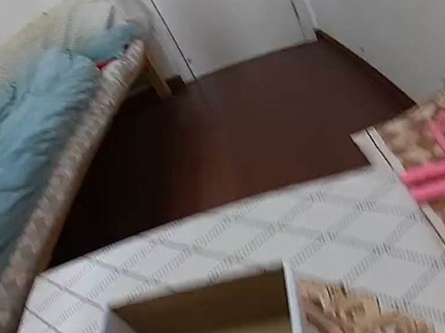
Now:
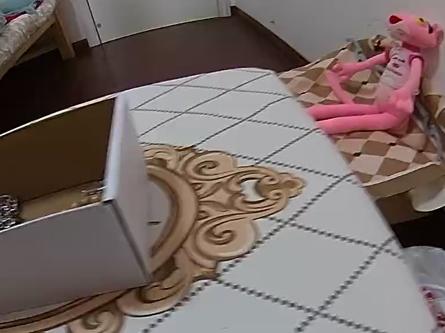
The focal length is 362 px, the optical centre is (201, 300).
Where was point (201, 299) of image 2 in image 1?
out of view
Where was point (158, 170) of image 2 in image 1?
[316, 315]
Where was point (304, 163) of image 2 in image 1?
[434, 305]
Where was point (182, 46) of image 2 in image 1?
[277, 79]
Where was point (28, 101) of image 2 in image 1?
[133, 145]
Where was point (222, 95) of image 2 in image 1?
[359, 216]
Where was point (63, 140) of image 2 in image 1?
[233, 294]
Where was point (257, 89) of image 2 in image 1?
[387, 205]
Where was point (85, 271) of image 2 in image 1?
out of view
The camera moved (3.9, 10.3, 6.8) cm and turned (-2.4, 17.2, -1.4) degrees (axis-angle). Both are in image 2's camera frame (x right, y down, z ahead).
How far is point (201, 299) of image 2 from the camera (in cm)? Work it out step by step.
In image 1: out of view, so can't triangulate
Estimated depth ≈ 20.6 cm
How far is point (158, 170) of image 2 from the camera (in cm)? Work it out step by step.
In image 1: (316, 315)
Lens distortion: too large to triangulate
Estimated depth ≈ 27.5 cm
